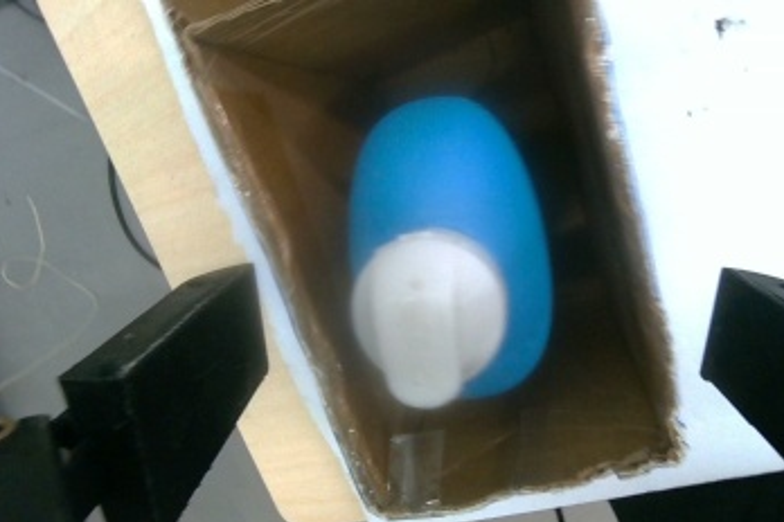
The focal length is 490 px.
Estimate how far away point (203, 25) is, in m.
0.12
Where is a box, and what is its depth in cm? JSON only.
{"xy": [303, 66], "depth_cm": 18.6}
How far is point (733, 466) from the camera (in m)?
0.30
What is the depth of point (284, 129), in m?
0.16
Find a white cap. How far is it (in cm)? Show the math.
Pixel: (429, 298)
Opposite edges: (387, 243), (473, 375)
Apparent size = √((473 - 387)² + (375 - 243)²) = 158 px
Real size ≈ 3.2 cm
Distance from the camera = focal length × real size / apparent size = 490 × 3.2 / 158 = 9.9 cm
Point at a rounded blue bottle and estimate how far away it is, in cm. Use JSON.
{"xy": [476, 275], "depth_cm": 9.7}
